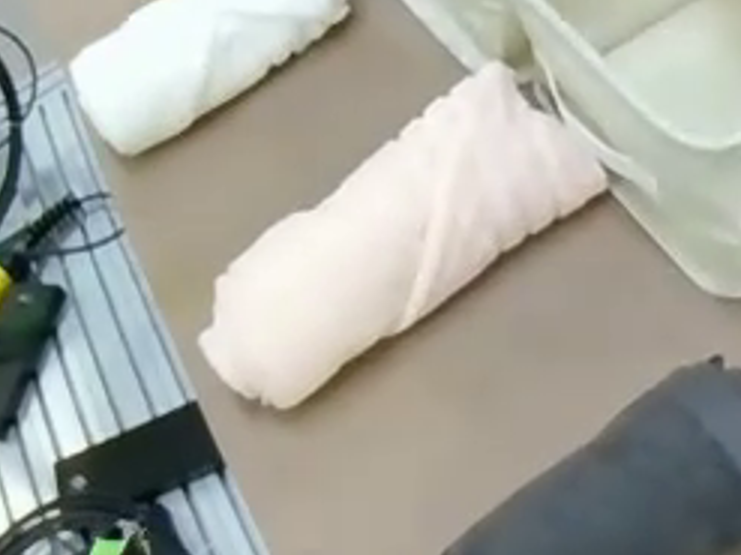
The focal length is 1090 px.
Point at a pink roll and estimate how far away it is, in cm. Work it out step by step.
Position in the image: (481, 169)
Endpoints: (210, 362), (553, 121)
Size in pixels = sqrt((553 - 210)^2 + (362 - 121)^2) = 419 px
Physical size ≈ 23.9 cm
Distance = focal length * physical size / size in pixels = 1090 * 23.9 / 419 = 62.2 cm
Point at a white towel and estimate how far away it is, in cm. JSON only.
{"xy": [229, 25], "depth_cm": 74.7}
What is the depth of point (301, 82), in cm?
78.4
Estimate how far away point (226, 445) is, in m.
0.62
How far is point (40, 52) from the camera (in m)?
2.40
